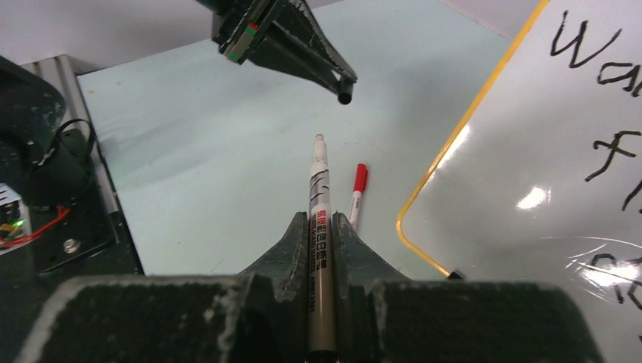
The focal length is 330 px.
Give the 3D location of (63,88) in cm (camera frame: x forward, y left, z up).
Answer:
(49.4, 39.9, 14.6)

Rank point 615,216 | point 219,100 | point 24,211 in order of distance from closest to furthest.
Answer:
point 615,216
point 24,211
point 219,100

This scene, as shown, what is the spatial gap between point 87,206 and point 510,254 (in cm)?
43.6

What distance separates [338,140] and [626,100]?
289mm

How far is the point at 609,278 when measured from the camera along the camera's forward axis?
0.823 ft

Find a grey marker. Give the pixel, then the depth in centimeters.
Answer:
(319,188), 14.9 centimeters

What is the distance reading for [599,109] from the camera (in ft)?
0.83

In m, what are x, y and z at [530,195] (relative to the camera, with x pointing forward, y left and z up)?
(0.276, -0.177, -0.011)

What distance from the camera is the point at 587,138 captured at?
0.840 ft

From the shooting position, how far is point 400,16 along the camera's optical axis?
26.06 inches

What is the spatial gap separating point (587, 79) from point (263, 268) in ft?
0.99

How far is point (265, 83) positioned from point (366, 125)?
0.584 feet

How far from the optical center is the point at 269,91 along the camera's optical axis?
1.651ft

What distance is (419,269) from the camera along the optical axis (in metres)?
0.33

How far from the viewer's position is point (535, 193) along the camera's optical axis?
27.4 centimetres

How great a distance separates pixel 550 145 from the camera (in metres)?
0.27

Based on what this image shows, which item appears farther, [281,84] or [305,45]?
[281,84]

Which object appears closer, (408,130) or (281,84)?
(408,130)
